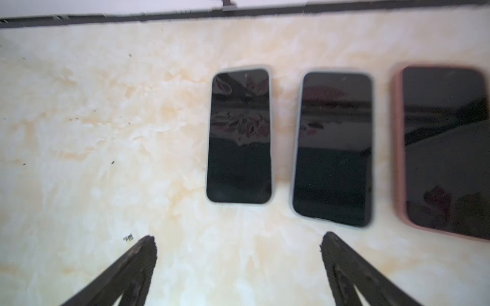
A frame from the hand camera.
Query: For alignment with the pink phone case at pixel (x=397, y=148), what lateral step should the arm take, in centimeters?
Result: 15.5 cm right.
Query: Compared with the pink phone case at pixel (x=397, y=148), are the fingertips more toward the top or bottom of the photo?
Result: Bottom.
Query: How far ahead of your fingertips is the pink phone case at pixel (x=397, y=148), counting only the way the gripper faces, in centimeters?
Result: 8.2 cm.
